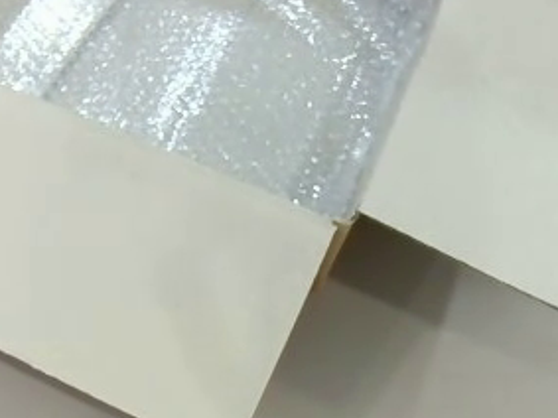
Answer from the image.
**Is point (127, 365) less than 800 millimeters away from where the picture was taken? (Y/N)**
Y.

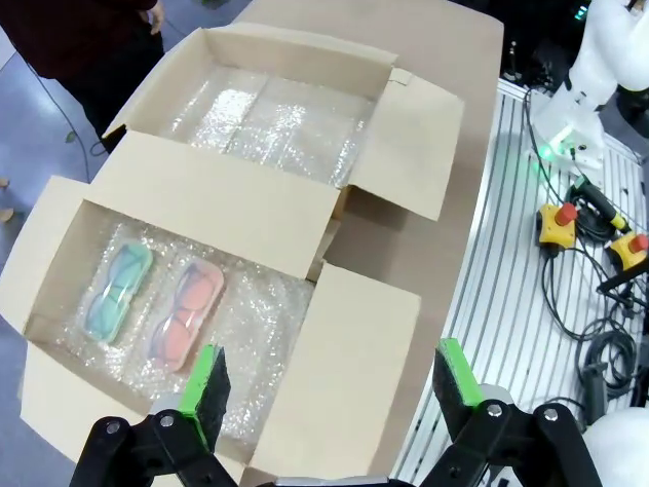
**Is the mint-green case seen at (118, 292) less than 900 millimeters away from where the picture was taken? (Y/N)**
Y.

